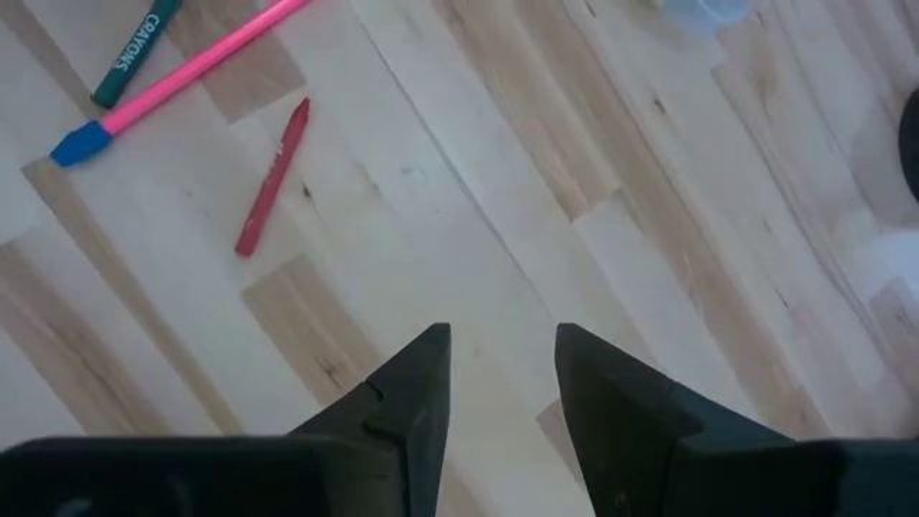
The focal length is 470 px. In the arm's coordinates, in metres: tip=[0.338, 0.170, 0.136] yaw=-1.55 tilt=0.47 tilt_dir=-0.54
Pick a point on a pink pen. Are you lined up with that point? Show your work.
Pink pen: pixel (91, 138)
Where the gripper would land: (406, 303)
Gap right in the image ~ -0.148 m
Gap up in the image ~ 0.077 m
Image right, in the arm's axes = (cos(yaw), sin(yaw)) = (cos(-1.55), sin(-1.55)) = (0.021, -1.000)
Image up, in the arm's axes = (-sin(yaw), cos(yaw)) = (1.000, 0.021)
Move = gap right * image right + gap up * image up = -0.148 * (0.021, -1.000) + 0.077 * (1.000, 0.021) = (0.074, 0.150) m
New position = tip + move = (0.338, 0.170) + (0.074, 0.150) = (0.412, 0.320) m
Length of the move = sqrt(0.074**2 + 0.150**2) = 0.167 m
Lined up (within 0.02 m)? 0.167 >= 0.02, so no
